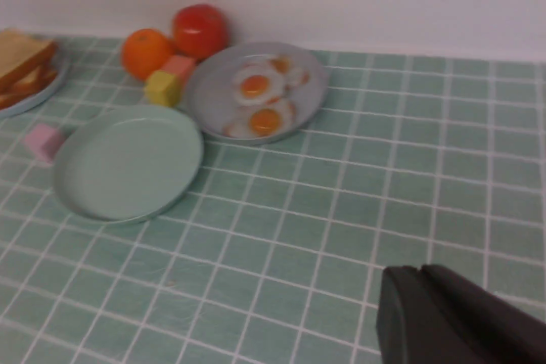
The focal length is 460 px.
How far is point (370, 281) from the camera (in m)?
0.431
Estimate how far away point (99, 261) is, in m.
0.500
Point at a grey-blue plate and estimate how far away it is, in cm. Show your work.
Pixel: (210, 105)
Edges: (183, 93), (326, 93)
Size in pixels = 326 − 183 = 143 px
Real size ≈ 18.7 cm
Distance from the camera = focal length × real size / size in pixels = 460 × 18.7 / 143 = 60.2 cm
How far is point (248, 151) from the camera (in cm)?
55.9
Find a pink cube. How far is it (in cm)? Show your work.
Pixel: (43, 139)
Edges: (29, 133), (58, 150)
Size in pixels = √((58 − 29)² + (150 − 133)²) = 34 px
Real size ≈ 4.3 cm
Distance from the camera = focal length × real size / size in pixels = 460 × 4.3 / 34 = 58.2 cm
